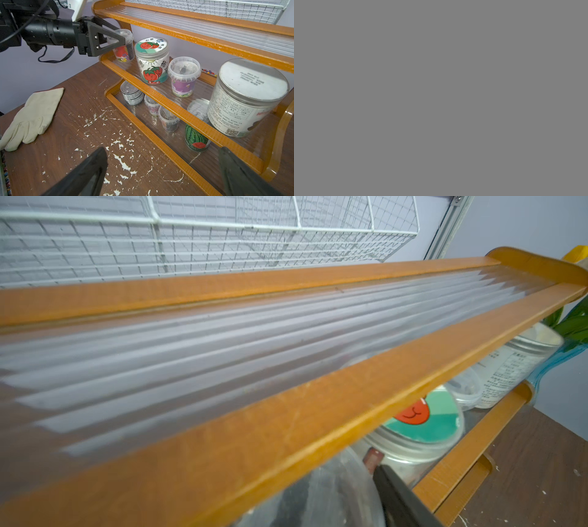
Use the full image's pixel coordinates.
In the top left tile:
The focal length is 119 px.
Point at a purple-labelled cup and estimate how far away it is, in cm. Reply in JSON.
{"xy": [183, 83], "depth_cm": 24.4}
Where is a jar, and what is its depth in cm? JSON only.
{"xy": [152, 64], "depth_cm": 27.0}
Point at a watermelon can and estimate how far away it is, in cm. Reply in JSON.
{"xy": [196, 139], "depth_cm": 27.9}
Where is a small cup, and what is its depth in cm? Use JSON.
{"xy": [152, 106], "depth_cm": 36.4}
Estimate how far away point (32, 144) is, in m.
0.390
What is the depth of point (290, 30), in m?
0.168
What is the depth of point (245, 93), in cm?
15.1
